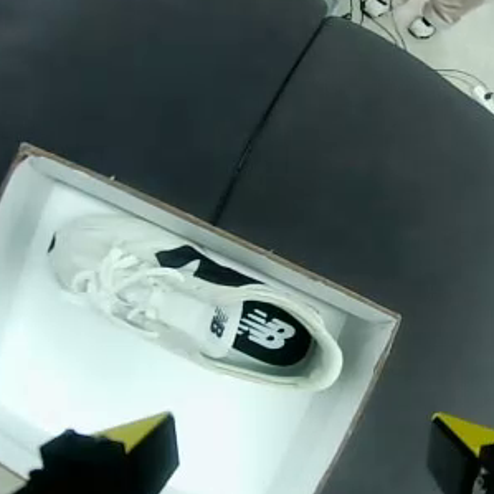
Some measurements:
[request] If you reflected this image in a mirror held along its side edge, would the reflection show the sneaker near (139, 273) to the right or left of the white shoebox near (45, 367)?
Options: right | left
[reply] left
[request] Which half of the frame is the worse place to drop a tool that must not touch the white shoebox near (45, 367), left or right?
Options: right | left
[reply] left
